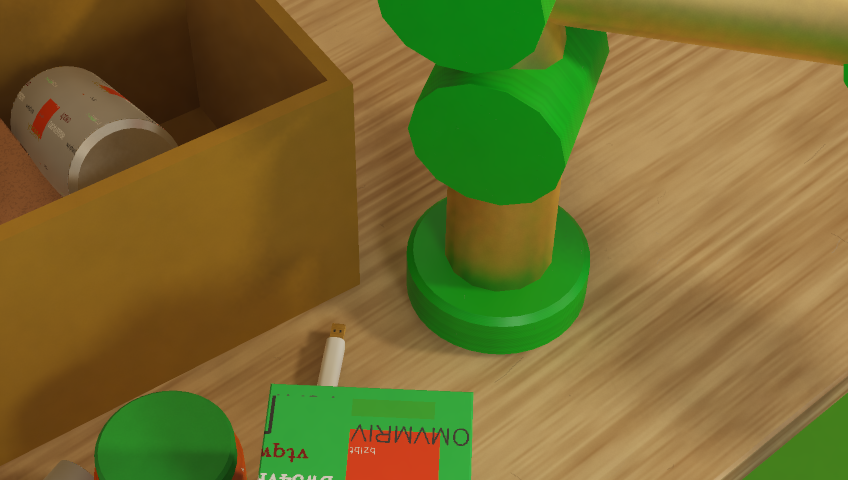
Under 18in from the camera, the plug at (332, 356)?
Answer:
No
Estimate how far from the lens the spot at (37, 410) is. Give it in inches. Number only.
Answer:
31.9
Compute the depth of the spot at (425, 184) in camera coordinates. Give it in inches. Number only.
Answer:
38.1
How far back from the lens is the can at (82, 128)? Give it in inches. Number only.
Answer:
31.4
delta depth the spot at (580, 234) vs the spot at (142, 247)? Give it in inches. Number only.
Answer:
4.8
From the camera, how far is the spot at (39, 83)? Give it in inches. Number only.
Answer:
34.2
How far does the spot at (497, 278) lie from the point of view of this shot? Give it in inches. Number only.
Answer:
33.7
How far does the camera sit from the spot at (194, 264)? Give it in inches. Number only.
Answer:
31.7
